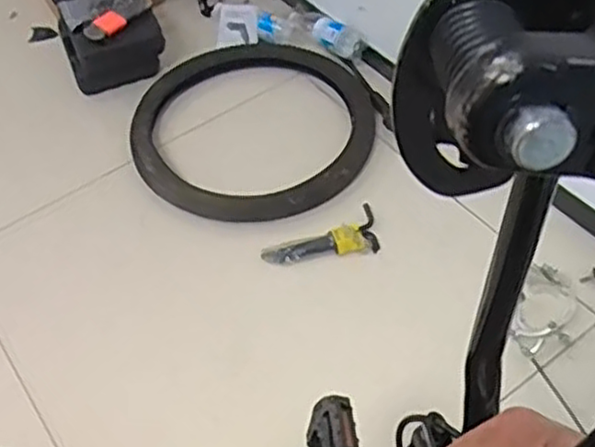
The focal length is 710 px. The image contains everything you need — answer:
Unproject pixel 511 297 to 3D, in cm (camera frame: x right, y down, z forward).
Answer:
(11.3, 3.9, 37.7)

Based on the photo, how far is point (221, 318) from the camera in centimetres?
126.9

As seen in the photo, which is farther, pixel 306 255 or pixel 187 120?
pixel 187 120

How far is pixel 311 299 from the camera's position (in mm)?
1259

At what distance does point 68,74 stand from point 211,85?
0.591 m

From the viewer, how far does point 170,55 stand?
60.31 inches

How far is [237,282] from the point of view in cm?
124.8

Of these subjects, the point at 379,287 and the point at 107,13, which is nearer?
the point at 379,287

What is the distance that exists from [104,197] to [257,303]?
34.8cm

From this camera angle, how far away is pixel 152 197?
126.2 cm

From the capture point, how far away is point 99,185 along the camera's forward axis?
1.344m

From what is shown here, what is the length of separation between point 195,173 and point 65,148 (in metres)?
0.945

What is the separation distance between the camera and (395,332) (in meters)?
1.266

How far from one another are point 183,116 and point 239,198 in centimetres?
27.7

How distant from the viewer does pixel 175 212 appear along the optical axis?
124.3 centimetres

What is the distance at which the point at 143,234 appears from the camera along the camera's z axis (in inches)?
49.58

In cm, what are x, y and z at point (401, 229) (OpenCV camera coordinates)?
(18.2, 1.0, 124.4)

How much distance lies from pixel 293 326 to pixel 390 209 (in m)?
0.272

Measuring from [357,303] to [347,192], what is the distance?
0.199 metres

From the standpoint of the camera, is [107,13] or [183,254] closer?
[183,254]

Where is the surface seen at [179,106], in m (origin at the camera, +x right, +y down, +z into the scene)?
(-0.237, -0.236, 1.421)
